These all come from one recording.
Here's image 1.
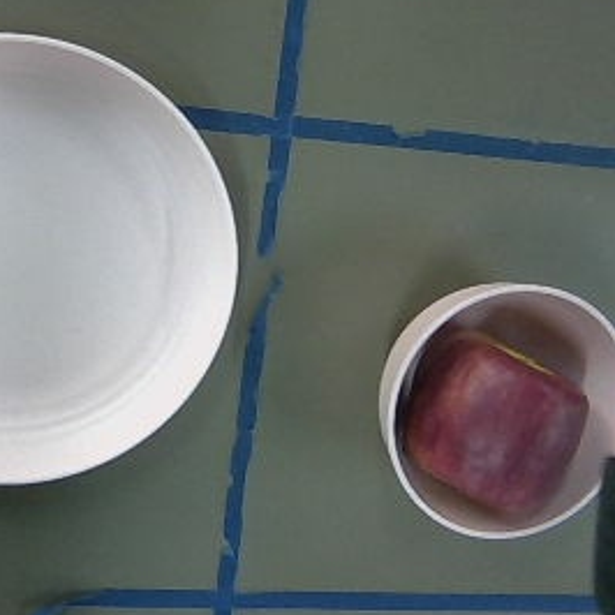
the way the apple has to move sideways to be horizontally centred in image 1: left.
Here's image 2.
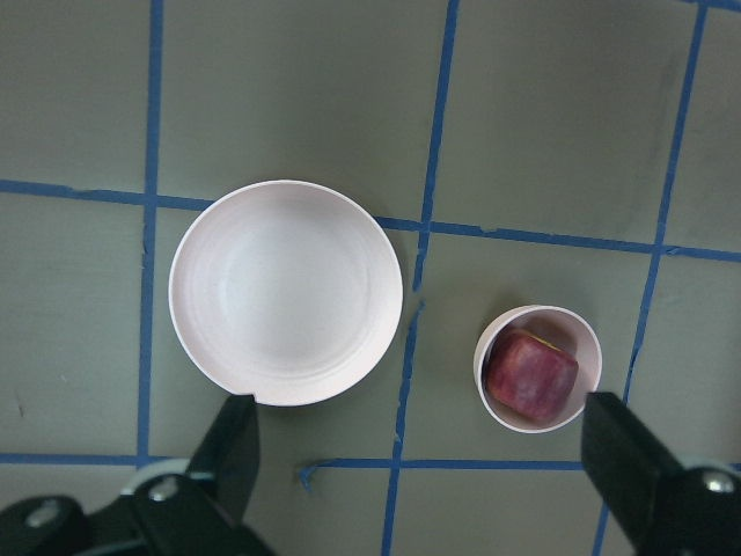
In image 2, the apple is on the right.
